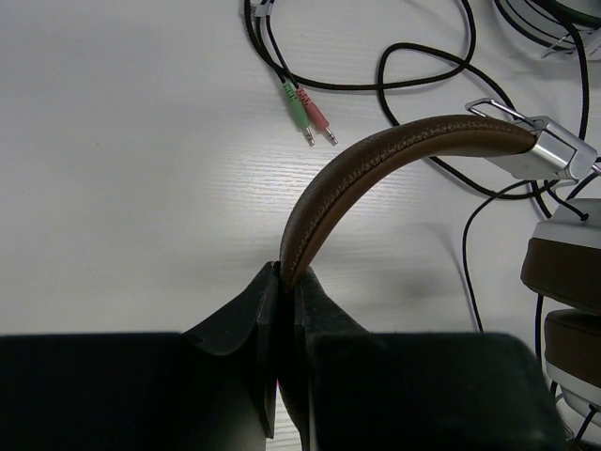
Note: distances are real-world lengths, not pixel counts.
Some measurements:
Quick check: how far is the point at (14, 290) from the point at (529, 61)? Approximately 432 millimetres.
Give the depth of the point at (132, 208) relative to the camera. Approximately 236 millimetres.
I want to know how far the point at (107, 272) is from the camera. Approximately 228 millimetres.
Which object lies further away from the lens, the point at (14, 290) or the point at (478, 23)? The point at (478, 23).
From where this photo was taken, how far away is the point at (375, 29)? Approximately 293 millimetres.
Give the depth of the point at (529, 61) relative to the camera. Approximately 326 millimetres.
